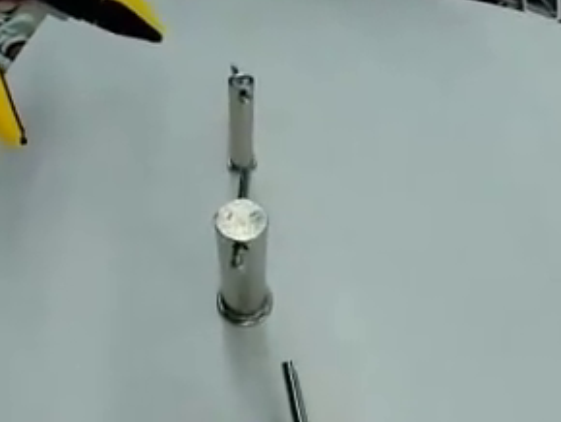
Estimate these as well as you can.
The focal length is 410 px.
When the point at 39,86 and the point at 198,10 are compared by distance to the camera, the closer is the point at 39,86.
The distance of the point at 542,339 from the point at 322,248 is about 0.138 m.
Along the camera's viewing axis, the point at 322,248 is 0.220 m out.
